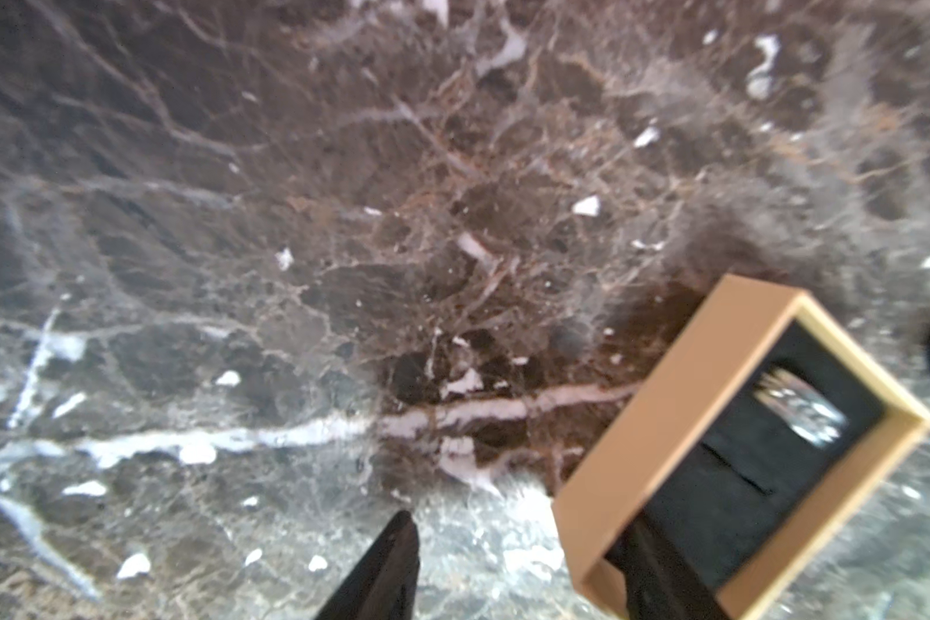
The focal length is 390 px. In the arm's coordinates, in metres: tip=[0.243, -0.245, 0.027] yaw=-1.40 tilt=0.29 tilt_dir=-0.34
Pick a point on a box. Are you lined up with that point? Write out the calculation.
Box: pixel (640, 470)
Where the gripper would land: (508, 490)
Gap right in the picture ~ 0.027 m
Gap up in the picture ~ 0.018 m
Picture right, in the arm's axes = (cos(yaw), sin(yaw)) = (cos(-1.40), sin(-1.40)) = (0.170, -0.985)
Picture up, in the arm's axes = (-sin(yaw), cos(yaw)) = (0.985, 0.170)
Move = gap right * picture right + gap up * picture up = 0.027 * (0.170, -0.985) + 0.018 * (0.985, 0.170) = (0.022, -0.024) m
Goal = tip + move = (0.243, -0.245) + (0.022, -0.024) = (0.265, -0.269) m
Distance to move = sqrt(0.022**2 + (-0.024)**2) = 0.033 m
Lined up (within 0.02 m)? 0.033 >= 0.02, so no
